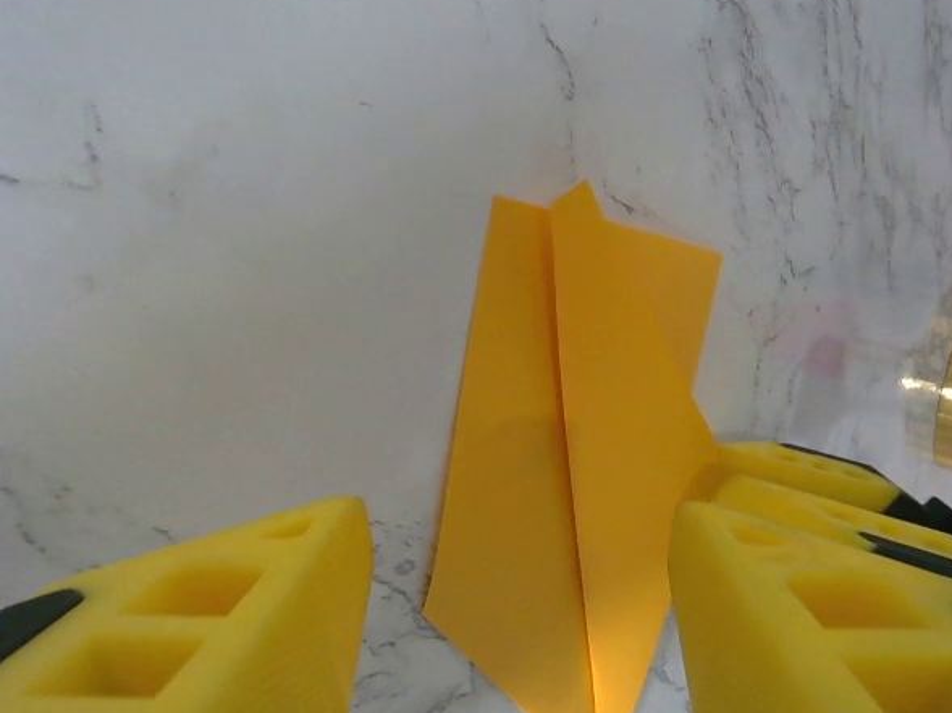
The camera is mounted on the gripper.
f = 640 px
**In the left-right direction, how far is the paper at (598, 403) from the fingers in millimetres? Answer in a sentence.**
Relative to the jaws, the side-to-side position of the paper at (598, 403) is 21 millimetres to the right.

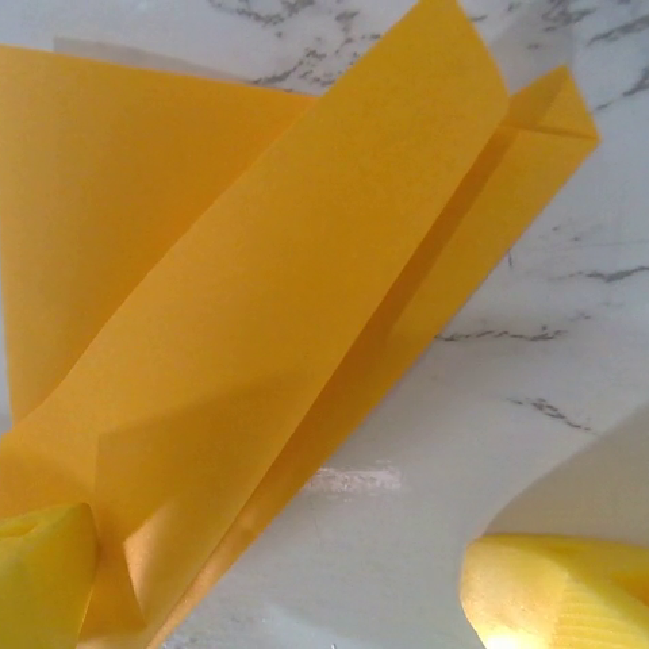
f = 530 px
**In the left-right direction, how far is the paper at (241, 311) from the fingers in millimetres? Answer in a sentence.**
Relative to the jaws, the side-to-side position of the paper at (241, 311) is 8 millimetres to the left.

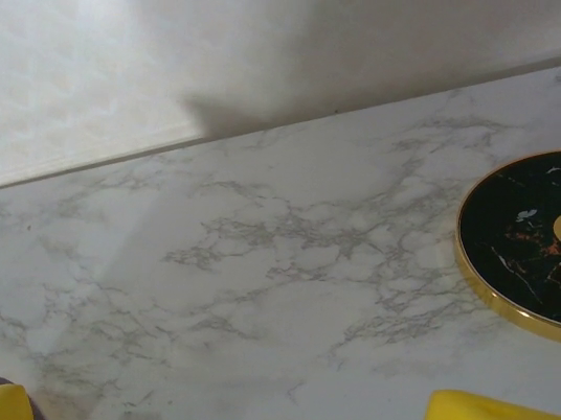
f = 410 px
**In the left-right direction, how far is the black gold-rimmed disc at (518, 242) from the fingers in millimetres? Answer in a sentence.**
Relative to the jaws, the side-to-side position of the black gold-rimmed disc at (518, 242) is 204 millimetres to the right.

